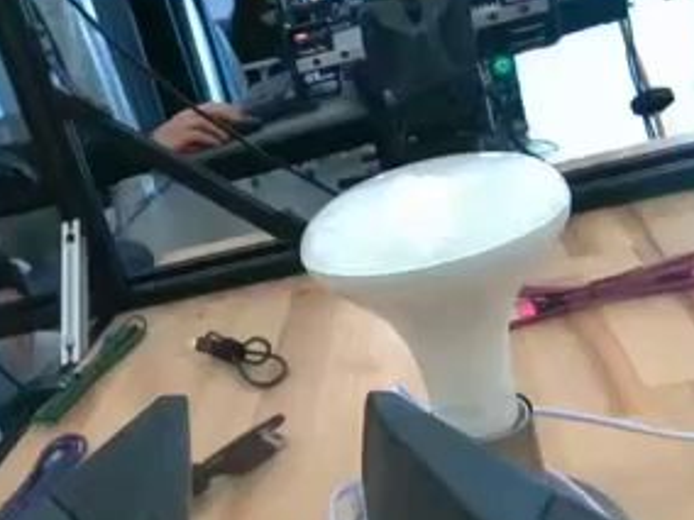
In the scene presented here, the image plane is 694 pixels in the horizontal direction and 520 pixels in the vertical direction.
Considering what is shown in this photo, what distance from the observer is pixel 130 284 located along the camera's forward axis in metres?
0.828

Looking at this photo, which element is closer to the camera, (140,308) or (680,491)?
(680,491)

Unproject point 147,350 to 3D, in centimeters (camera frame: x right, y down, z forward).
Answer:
(-17.7, 8.0, 68.4)

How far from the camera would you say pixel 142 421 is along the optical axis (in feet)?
0.294

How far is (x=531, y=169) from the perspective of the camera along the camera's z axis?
0.291 metres

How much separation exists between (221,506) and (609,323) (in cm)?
27.5

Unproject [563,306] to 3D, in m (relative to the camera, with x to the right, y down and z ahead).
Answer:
(0.142, 0.032, 0.568)

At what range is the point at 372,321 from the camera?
0.633 m

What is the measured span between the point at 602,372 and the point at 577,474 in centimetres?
9.7

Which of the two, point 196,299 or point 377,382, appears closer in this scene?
point 377,382

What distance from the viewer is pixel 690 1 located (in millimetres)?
4933

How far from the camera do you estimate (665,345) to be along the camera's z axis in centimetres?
50.0

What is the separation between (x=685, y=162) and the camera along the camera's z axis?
750 mm

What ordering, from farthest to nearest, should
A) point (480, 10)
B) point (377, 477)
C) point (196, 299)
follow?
point (196, 299), point (480, 10), point (377, 477)

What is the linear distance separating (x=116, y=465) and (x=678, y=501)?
0.349 meters

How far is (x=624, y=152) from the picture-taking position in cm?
85.2

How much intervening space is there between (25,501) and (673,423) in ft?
1.212

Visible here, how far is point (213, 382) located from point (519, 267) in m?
0.371

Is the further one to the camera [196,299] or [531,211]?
[196,299]

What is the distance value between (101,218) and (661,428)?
1.813 feet

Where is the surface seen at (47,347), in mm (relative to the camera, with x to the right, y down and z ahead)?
(-305, 89, 769)

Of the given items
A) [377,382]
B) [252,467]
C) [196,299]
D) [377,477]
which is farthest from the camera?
[196,299]

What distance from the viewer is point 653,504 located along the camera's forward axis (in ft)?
1.224
